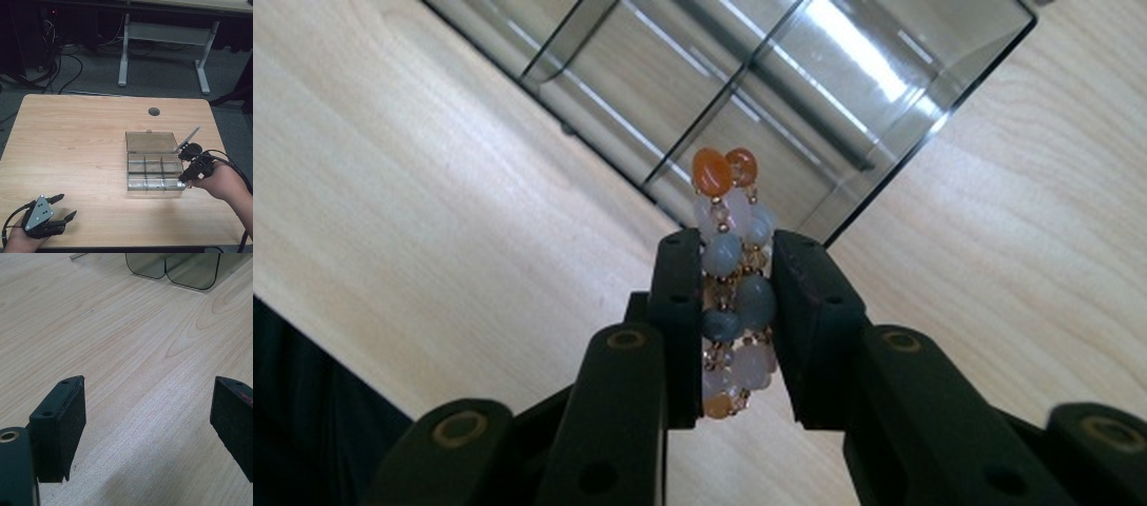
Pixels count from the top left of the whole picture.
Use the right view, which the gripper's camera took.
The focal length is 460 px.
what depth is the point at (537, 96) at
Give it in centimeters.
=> 19.1 centimetres.
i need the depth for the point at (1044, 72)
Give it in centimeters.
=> 18.5 centimetres.
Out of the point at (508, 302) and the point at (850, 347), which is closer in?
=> The point at (850, 347).
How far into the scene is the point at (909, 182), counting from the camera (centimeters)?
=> 19.3 centimetres.
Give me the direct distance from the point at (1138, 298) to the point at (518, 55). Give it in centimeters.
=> 28.4 centimetres.
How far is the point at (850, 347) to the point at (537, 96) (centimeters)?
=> 16.9 centimetres.
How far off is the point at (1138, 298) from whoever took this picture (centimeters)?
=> 19.8 centimetres.
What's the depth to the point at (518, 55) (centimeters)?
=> 18.9 centimetres.
